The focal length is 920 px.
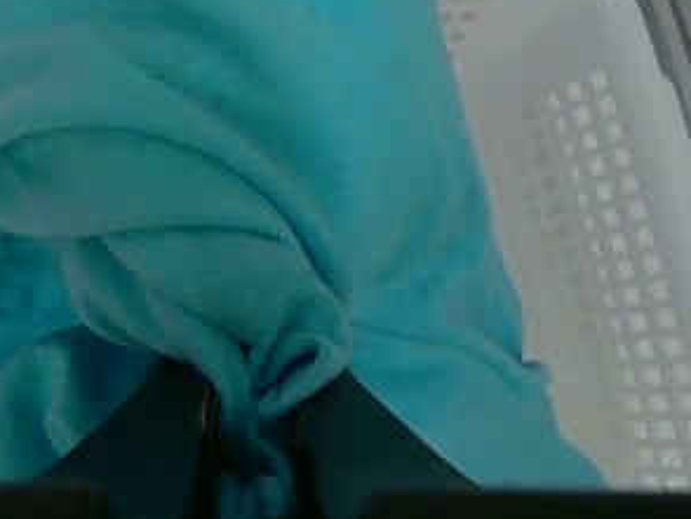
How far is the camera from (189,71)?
11.1cm

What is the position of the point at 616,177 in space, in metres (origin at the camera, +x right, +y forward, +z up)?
(0.102, 0.358, 0.032)

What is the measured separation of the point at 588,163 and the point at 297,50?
0.906ft

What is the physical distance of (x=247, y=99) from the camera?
0.111 m

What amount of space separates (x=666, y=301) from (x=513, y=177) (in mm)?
89

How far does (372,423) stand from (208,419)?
0.058 feet

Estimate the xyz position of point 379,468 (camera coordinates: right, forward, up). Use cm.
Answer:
(0.3, 8.5, -1.9)

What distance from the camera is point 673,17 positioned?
48.9cm

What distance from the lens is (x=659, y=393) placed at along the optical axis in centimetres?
36.3

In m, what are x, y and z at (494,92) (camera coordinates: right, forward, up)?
(0.064, 0.402, 0.073)

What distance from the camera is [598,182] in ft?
1.204

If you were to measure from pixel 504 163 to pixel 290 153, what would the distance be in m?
0.312

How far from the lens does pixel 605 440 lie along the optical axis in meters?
0.393

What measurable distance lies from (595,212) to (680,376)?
69 mm

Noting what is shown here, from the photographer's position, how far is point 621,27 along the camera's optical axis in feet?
1.116

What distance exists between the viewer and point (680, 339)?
349 mm

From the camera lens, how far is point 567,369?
40.5cm

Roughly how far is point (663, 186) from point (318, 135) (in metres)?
0.256
